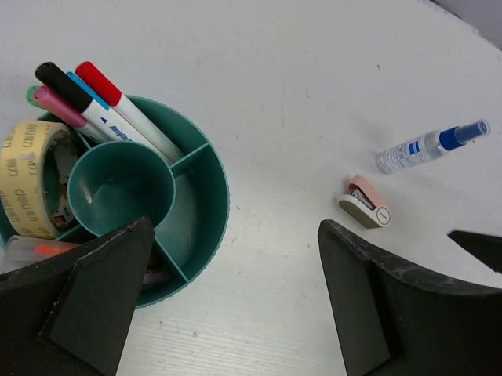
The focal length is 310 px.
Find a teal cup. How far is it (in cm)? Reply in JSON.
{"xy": [121, 182], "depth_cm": 27.3}
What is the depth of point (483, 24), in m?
0.576
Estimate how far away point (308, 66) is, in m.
0.406
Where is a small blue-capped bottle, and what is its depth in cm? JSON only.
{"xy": [427, 148], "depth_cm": 34.4}
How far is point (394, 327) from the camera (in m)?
0.073
